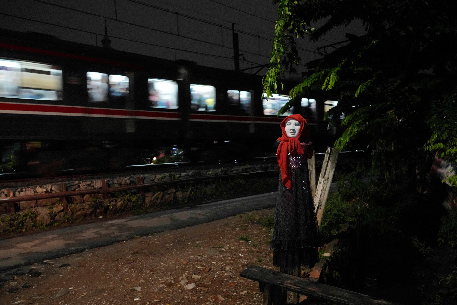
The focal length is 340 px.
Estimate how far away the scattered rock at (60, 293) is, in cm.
410.2
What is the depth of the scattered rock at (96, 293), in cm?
407.8
